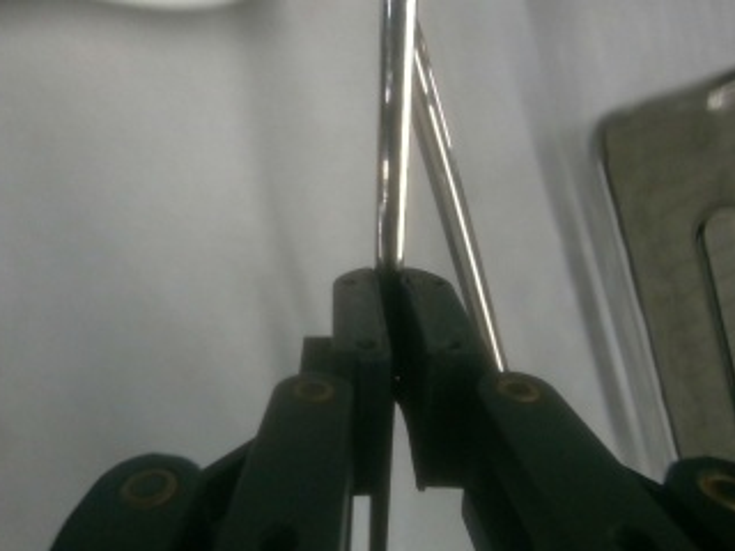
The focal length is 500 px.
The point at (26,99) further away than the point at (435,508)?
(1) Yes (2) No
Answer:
2
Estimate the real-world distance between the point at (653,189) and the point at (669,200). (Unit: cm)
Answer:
0.6 cm.
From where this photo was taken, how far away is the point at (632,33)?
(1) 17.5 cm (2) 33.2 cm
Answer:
1
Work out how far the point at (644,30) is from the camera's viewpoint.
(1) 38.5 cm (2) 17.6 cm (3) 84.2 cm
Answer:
2
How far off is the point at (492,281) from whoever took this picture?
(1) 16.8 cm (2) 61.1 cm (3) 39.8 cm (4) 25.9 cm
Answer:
1
